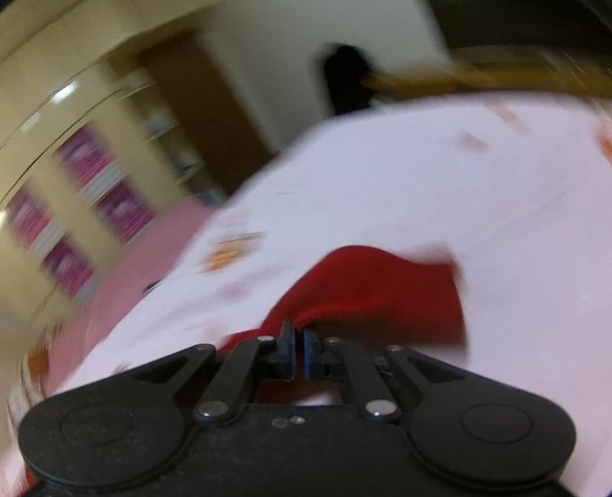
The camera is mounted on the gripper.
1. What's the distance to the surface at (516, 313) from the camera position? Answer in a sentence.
In this image, the depth of the surface at (516, 313) is roughly 149 mm.
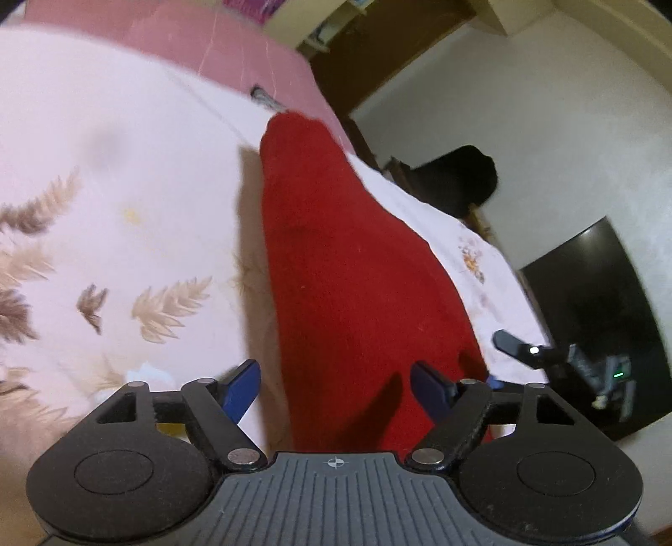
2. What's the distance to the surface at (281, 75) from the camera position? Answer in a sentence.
In this image, the depth of the surface at (281, 75) is roughly 1111 mm.
